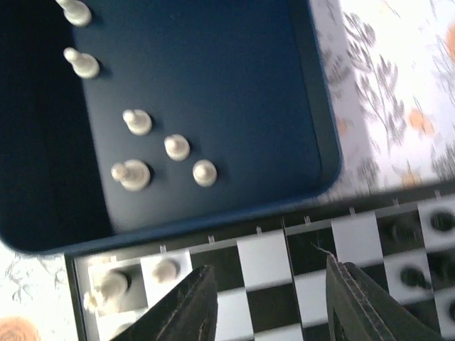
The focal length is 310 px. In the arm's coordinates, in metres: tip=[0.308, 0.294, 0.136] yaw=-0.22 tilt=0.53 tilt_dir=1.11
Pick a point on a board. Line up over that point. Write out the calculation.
Board: pixel (264, 253)
Where the gripper would land: (258, 235)
Gap right in the image ≈ 0.004 m
Gap up in the image ≈ -0.012 m
Image right, in the arm's axes = (cos(yaw), sin(yaw)) = (cos(-0.22), sin(-0.22)) = (0.976, -0.218)
Image up, in the arm's axes = (-sin(yaw), cos(yaw)) = (0.218, 0.976)
Move = gap right · image right + gap up · image up = 0.004 · (0.976, -0.218) + (-0.012) · (0.218, 0.976) = (0.001, -0.013) m
New position = tip + move = (0.308, 0.294) + (0.001, -0.013) = (0.309, 0.281) m
Length of the move = √(0.001² + (-0.013)²) = 0.013 m
Lined up before moving (within 0.02 m)? 0.013 < 0.02, so yes
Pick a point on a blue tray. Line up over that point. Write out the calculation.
Blue tray: pixel (210, 63)
Where the gripper would land: (258, 235)
Gap right in the image ≈ -0.033 m
Gap up in the image ≈ 0.121 m
Image right, in the arm's axes = (cos(yaw), sin(yaw)) = (cos(-0.22), sin(-0.22)) = (0.976, -0.218)
Image up, in the arm's axes = (-sin(yaw), cos(yaw)) = (0.218, 0.976)
Move = gap right · image right + gap up · image up = -0.033 · (0.976, -0.218) + 0.121 · (0.218, 0.976) = (-0.006, 0.125) m
New position = tip + move = (0.308, 0.294) + (-0.006, 0.125) = (0.302, 0.419) m
Length of the move = √((-0.006)² + 0.125²) = 0.125 m
Lined up before moving (within 0.02 m)? 0.125 ≥ 0.02, so no
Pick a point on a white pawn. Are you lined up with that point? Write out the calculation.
White pawn: pixel (87, 69)
Where the gripper would land: (258, 235)
Gap right in the image ≈ -0.115 m
Gap up in the image ≈ 0.113 m
Image right, in the arm's axes = (cos(yaw), sin(yaw)) = (cos(-0.22), sin(-0.22)) = (0.976, -0.218)
Image up, in the arm's axes = (-sin(yaw), cos(yaw)) = (0.218, 0.976)
Move = gap right · image right + gap up · image up = -0.115 · (0.976, -0.218) + 0.113 · (0.218, 0.976) = (-0.088, 0.135) m
New position = tip + move = (0.308, 0.294) + (-0.088, 0.135) = (0.220, 0.429) m
Length of the move = √((-0.088)² + 0.135²) = 0.161 m
Lined up (within 0.02 m)? 0.161 ≥ 0.02, so no
